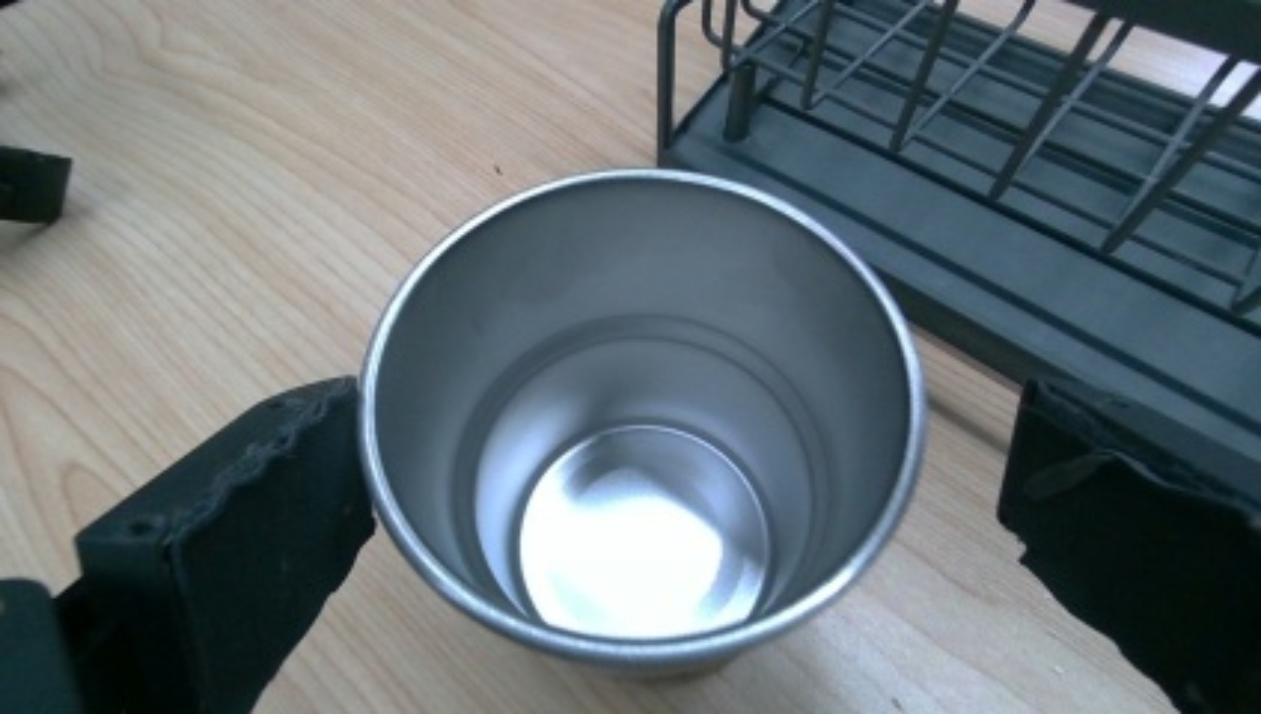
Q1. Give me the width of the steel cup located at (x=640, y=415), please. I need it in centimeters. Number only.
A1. 7.2

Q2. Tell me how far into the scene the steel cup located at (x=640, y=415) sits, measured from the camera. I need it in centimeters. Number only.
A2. 15.6

